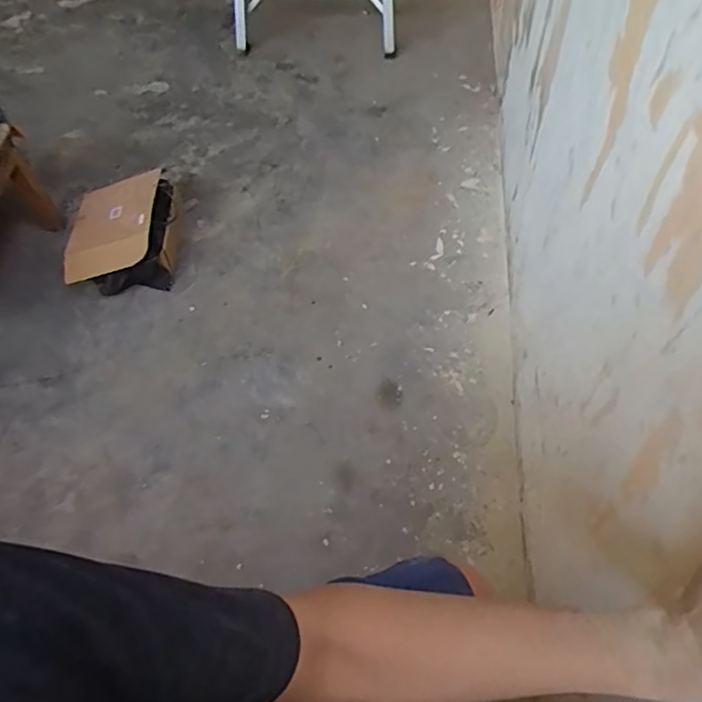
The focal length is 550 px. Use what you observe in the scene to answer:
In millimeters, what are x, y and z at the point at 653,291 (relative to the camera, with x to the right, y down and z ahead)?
(316, -62, 578)

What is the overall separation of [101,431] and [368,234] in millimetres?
866

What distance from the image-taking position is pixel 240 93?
82.05 inches

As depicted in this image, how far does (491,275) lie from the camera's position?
4.780ft

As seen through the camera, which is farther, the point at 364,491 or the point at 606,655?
the point at 364,491

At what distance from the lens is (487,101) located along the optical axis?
1.918m

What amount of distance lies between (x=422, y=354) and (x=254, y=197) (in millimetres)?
790

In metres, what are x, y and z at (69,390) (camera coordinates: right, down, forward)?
(-0.667, 0.093, 1.308)

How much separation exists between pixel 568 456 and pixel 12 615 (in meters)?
0.757

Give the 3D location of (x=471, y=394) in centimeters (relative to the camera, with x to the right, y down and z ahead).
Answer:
(27.3, 9.7, 124.7)

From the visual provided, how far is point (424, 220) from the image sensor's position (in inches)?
63.13

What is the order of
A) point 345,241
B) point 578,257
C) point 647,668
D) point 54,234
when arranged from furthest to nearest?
point 54,234 → point 345,241 → point 578,257 → point 647,668

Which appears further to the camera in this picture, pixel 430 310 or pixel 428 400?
pixel 430 310

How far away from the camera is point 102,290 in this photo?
1.475 m

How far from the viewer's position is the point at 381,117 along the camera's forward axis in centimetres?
191.6

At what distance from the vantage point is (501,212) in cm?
155.1

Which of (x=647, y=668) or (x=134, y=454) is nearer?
(x=647, y=668)

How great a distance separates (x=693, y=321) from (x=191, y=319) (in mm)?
1185

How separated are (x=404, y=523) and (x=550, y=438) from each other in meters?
0.348

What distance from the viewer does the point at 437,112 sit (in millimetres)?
1924

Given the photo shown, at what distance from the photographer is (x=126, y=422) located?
125.9cm

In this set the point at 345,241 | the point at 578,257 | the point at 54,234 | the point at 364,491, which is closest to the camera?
the point at 578,257

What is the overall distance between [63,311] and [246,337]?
522 millimetres
